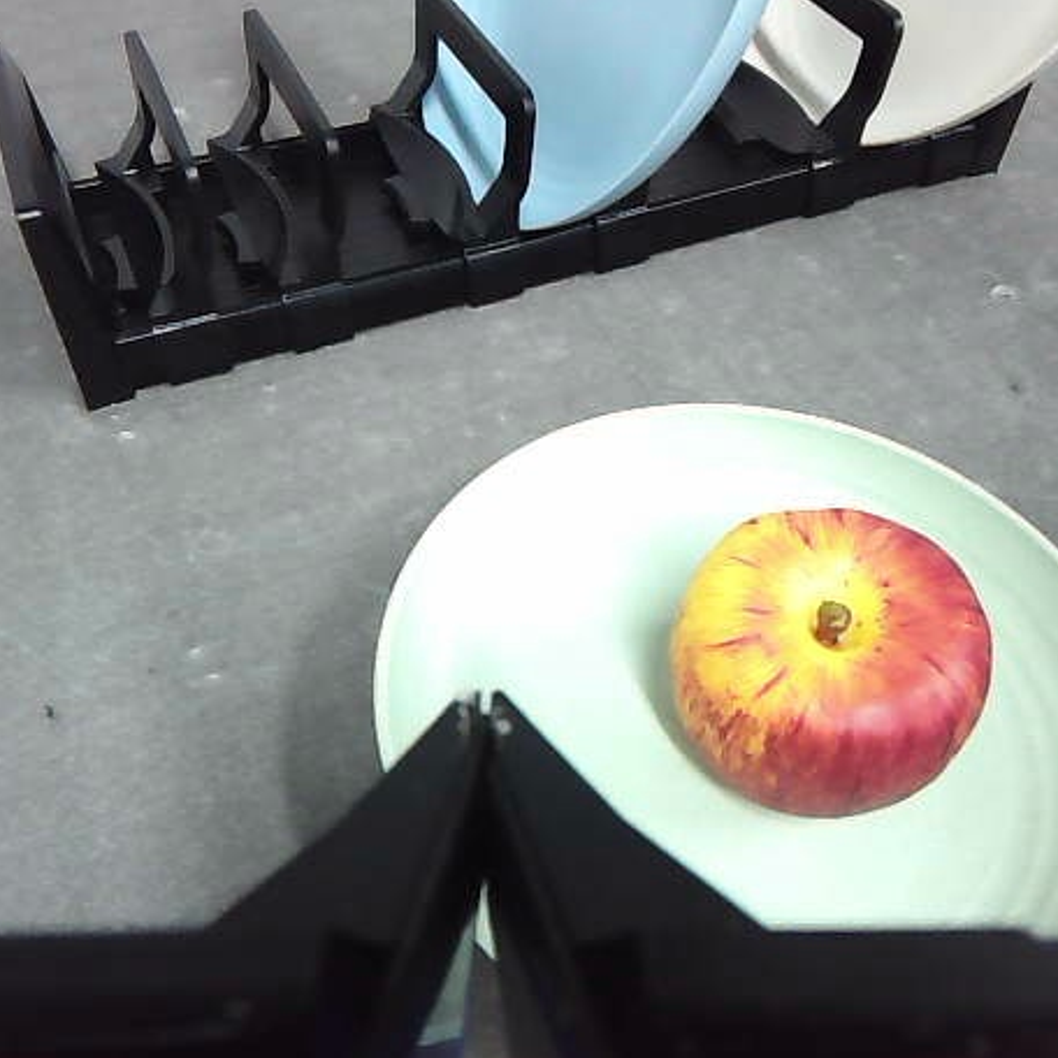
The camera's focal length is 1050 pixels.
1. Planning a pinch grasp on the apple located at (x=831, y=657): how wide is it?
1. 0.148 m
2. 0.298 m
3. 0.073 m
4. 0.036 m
3
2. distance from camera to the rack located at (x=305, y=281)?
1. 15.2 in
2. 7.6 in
1
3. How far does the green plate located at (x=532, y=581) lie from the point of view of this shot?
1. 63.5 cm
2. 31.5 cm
2
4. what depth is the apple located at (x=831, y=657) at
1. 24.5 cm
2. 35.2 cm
1
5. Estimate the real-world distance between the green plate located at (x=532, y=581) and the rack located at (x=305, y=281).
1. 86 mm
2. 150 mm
2
